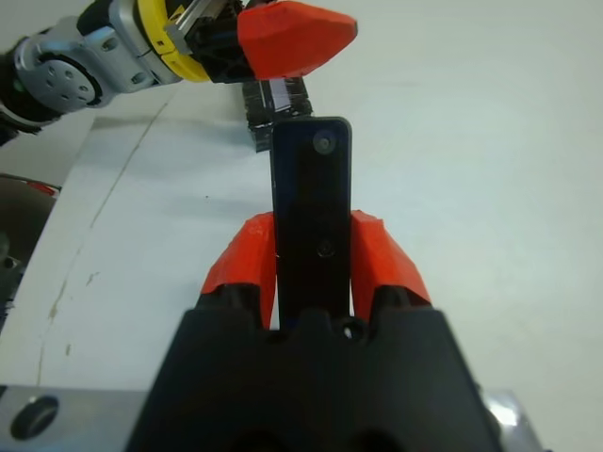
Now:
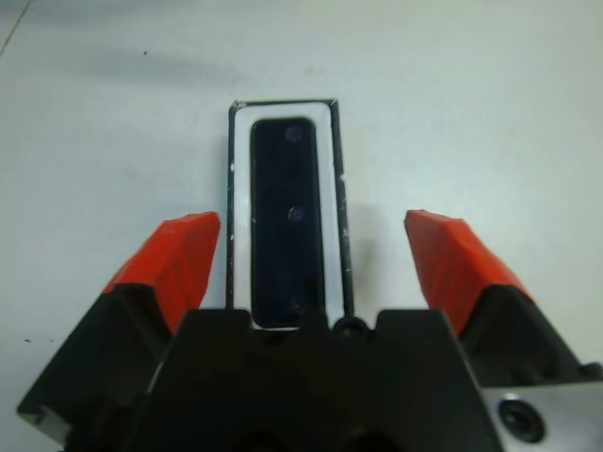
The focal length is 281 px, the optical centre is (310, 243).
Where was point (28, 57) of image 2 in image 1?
[127, 202]
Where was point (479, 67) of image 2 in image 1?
[448, 191]
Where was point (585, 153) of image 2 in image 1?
[547, 252]
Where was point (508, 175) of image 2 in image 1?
[479, 275]
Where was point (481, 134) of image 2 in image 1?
[454, 243]
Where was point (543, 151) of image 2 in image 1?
[508, 253]
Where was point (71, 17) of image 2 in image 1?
[157, 173]
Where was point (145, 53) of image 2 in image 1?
[207, 197]
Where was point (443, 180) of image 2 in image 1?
[425, 281]
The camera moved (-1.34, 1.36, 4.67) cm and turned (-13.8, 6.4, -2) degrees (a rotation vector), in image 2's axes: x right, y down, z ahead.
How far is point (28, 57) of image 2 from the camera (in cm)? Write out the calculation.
Match in image 1: (127, 202)
Lens distortion: too large to triangulate
Depth by eye ≈ 15.1 cm
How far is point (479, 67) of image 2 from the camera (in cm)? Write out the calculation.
Match in image 1: (448, 191)
Lens distortion: small
With the camera's turn undone = (448, 191) rotated by (13.8, -6.4, 2) degrees = (422, 125)
Shift in y = 125 − 67 = 58 px
Pixels from centre = 125 − 243 = -118 px
Depth = (focal length × move down − pixels from centre × move ahead) / shift = (281 × 1.36 − (-118) × 4.67) / 58 = (382.16 − (-551.06)) / 58 = 933.22 / 58 = 16.1 cm
